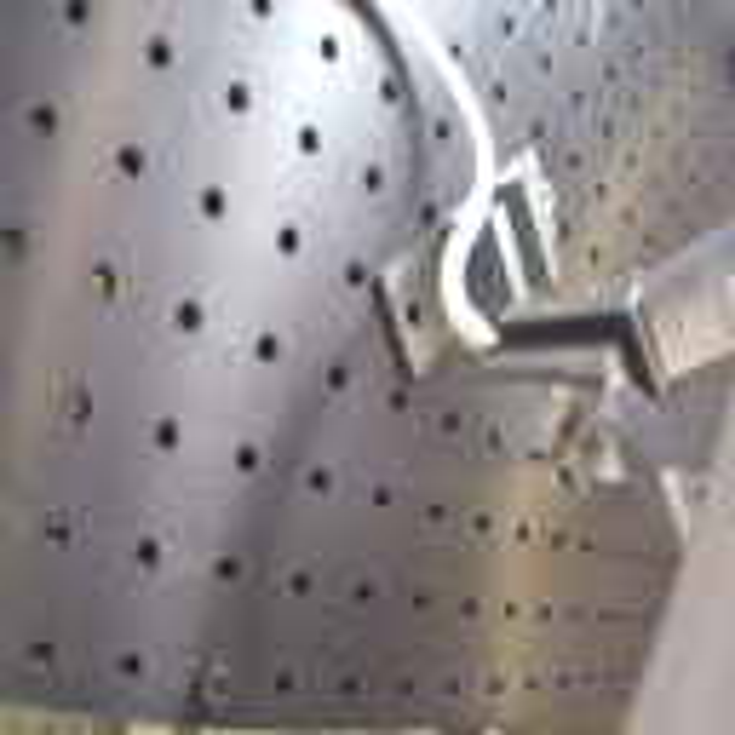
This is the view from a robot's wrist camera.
what's the gap in depth from pixel (358, 651) to pixel (508, 129)
Reply in plain English. From the camera, pixel (508, 129) is more distant than pixel (358, 651) by 3.5 centimetres.
Is the gap between the camera and pixel (180, 422) smaller than 30 centimetres? yes
distance from camera to pixel (295, 559)? Reply in plain English. The distance from the camera to pixel (295, 559) is 17.8 centimetres.
Pixel (215, 456) and pixel (48, 244): which of them is farther from the lens? Reply in plain English. Comparing how far pixel (215, 456) and pixel (48, 244) are from the camera, the farther is pixel (215, 456).
How far from the camera would you say pixel (433, 353) is? Reply in plain English. The depth of pixel (433, 353) is 20.2 centimetres.
